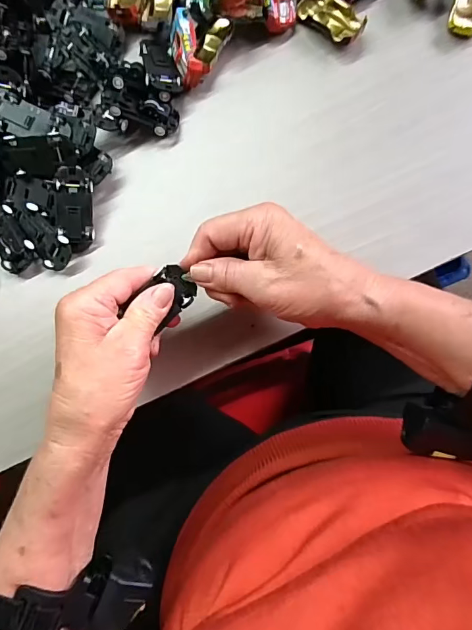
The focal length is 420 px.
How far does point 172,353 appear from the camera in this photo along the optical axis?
336 millimetres

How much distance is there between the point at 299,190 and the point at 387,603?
0.284m

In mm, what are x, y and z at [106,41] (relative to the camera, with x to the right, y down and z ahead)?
(-114, -242, 358)

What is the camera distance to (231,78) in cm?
36.5

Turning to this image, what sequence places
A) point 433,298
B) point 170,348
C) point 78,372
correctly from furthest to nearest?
point 170,348 > point 433,298 > point 78,372

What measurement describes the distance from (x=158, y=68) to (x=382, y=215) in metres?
0.224

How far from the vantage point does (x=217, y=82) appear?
1.198ft

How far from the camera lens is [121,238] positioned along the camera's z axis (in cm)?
35.4

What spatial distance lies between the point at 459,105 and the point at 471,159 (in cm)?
4.8

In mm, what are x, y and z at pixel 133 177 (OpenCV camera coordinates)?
(-89, -120, 357)

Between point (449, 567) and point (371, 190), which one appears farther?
point (371, 190)

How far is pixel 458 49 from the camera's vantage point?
1.170ft

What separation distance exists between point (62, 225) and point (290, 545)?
28.9 cm

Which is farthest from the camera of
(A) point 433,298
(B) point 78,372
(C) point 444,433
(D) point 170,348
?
(D) point 170,348

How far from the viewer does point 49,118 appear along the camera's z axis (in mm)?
333

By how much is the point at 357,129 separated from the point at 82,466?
1.078 feet

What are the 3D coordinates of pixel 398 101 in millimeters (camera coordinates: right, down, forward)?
(135, -179, 351)

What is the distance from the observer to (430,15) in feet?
1.171

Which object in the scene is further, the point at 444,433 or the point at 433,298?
the point at 444,433

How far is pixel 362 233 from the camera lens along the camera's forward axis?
0.349 m

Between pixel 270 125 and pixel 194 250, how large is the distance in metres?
0.156

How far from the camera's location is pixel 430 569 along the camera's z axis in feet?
0.656
